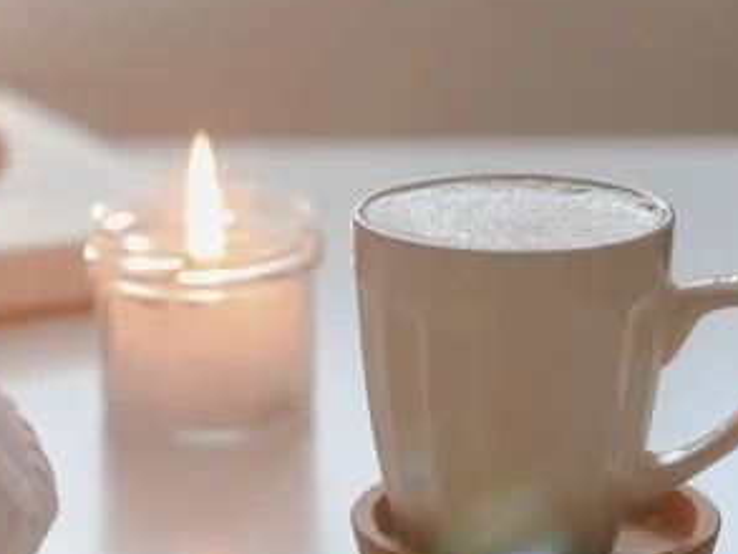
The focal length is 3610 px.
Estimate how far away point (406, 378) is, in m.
0.94
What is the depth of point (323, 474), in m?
1.07
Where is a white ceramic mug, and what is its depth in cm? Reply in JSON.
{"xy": [535, 371], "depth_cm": 92.4}
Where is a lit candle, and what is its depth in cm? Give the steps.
Position in the image: (207, 303)
Endpoints: (205, 426), (207, 139)
Size in the image = √((207 - 205)² + (426 - 139)²) = 287 px
Physical size ≈ 8.8 cm
Distance = focal length · physical size / size in the image = 3610 · 8.8 / 287 = 110.7 cm
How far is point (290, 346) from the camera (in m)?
1.11
